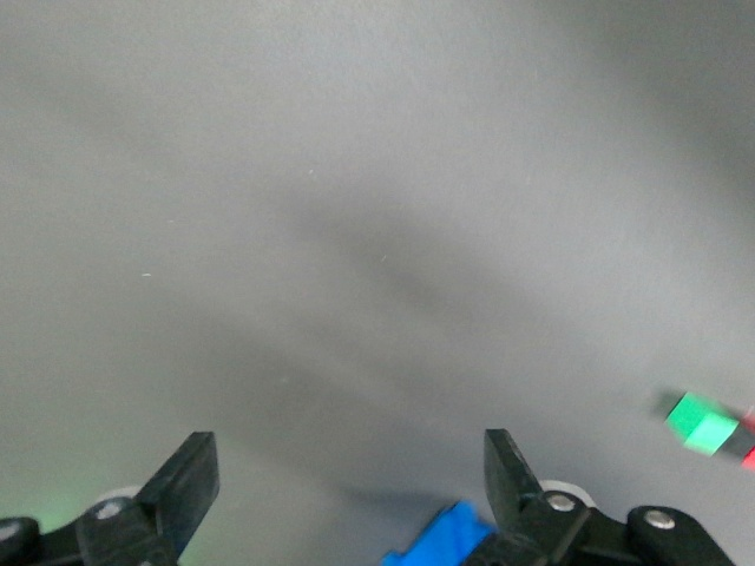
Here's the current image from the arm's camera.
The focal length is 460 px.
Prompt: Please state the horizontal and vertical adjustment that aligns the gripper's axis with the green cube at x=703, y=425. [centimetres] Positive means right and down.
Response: 32.7, 9.7

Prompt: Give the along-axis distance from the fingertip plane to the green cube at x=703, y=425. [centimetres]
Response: 27.4

